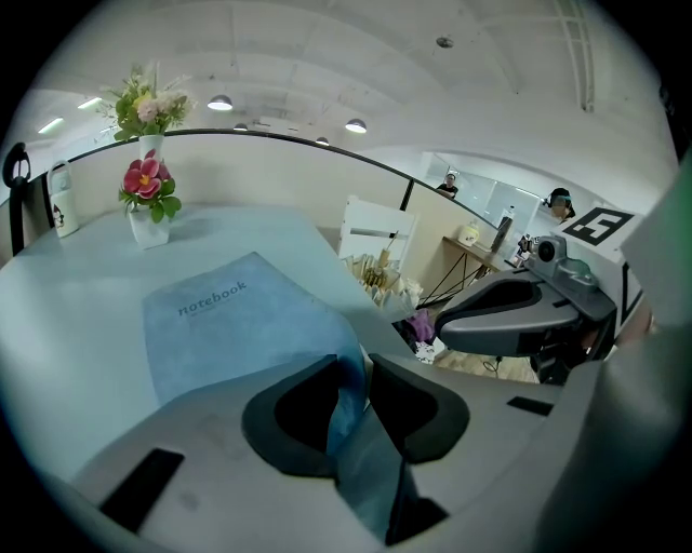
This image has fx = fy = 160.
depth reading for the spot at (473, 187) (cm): 334.3
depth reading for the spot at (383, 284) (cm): 58.1
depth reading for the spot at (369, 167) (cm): 61.8
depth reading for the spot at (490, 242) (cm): 152.6
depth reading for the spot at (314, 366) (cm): 8.0
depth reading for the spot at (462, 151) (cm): 232.0
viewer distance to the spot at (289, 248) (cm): 28.4
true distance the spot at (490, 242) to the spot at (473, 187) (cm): 310.1
